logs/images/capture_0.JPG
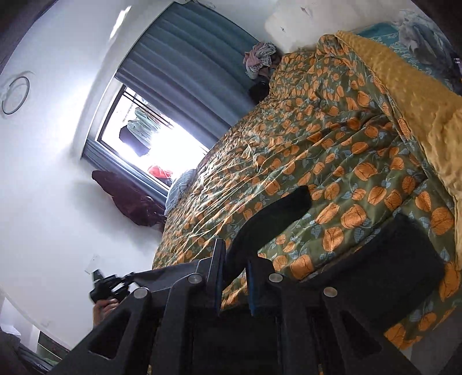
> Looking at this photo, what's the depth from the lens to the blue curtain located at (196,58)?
1761 millimetres
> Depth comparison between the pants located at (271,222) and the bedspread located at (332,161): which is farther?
the bedspread
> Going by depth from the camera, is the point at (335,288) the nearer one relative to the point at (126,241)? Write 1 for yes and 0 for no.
1
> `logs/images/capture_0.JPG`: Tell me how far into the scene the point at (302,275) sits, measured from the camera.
286 millimetres
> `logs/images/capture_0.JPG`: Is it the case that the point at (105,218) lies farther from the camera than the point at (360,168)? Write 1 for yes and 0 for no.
1
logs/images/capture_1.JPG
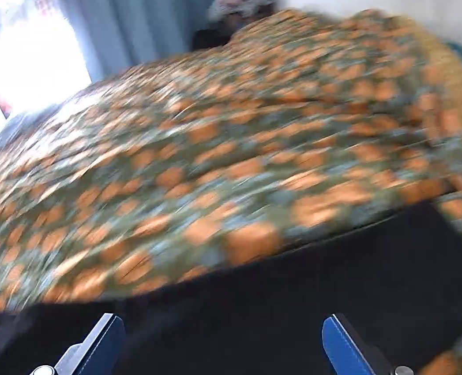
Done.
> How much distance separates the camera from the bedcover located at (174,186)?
402 millimetres
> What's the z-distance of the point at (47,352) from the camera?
180 millimetres
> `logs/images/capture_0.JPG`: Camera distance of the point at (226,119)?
2304 millimetres
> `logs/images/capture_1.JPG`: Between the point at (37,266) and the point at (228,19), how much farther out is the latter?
1724 millimetres
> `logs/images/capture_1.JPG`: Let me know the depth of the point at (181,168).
431 millimetres
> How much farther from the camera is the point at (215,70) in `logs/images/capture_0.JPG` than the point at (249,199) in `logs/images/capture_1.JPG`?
1571 millimetres
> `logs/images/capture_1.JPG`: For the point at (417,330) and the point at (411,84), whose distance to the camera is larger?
the point at (411,84)
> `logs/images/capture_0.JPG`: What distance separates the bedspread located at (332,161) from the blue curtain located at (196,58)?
2353 millimetres
